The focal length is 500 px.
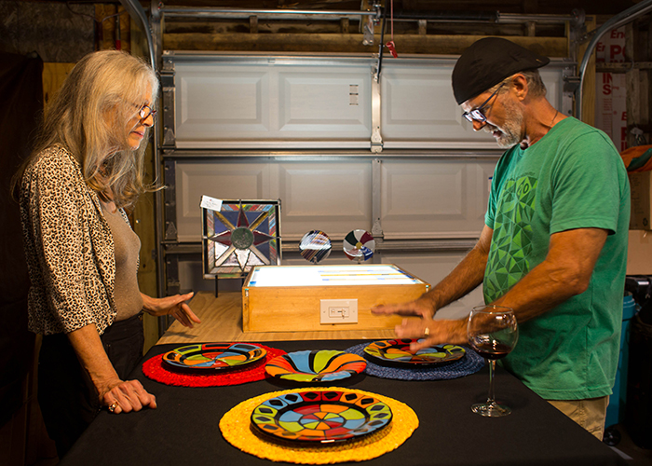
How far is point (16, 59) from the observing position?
2846 mm

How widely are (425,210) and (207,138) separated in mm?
1549

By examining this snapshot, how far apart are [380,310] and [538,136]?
69 centimetres

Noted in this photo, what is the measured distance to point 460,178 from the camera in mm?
3473

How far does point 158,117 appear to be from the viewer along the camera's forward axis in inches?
130

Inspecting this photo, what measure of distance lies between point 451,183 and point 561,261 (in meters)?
2.31

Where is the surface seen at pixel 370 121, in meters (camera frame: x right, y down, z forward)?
(0.30, -0.75, 3.38)

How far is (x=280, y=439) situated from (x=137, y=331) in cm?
85

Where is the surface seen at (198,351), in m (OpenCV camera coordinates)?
(-0.34, 0.32, 1.36)

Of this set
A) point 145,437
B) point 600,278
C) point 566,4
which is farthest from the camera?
point 566,4

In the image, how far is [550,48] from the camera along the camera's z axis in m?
3.55

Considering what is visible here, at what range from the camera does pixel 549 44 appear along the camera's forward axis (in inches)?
140

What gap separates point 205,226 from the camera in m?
2.33

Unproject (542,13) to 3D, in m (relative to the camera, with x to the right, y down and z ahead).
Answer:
(1.60, -1.62, 3.69)

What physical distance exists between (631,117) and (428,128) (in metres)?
1.66

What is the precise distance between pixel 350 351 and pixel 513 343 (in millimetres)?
488

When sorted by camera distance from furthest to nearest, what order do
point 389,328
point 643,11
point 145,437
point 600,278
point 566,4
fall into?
point 566,4 > point 643,11 > point 389,328 > point 600,278 > point 145,437

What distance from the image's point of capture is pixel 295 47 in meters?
3.47

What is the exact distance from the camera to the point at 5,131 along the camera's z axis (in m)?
2.71

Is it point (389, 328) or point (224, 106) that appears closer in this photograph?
point (389, 328)

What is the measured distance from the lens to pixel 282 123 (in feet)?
11.0

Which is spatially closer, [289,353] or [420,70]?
[289,353]
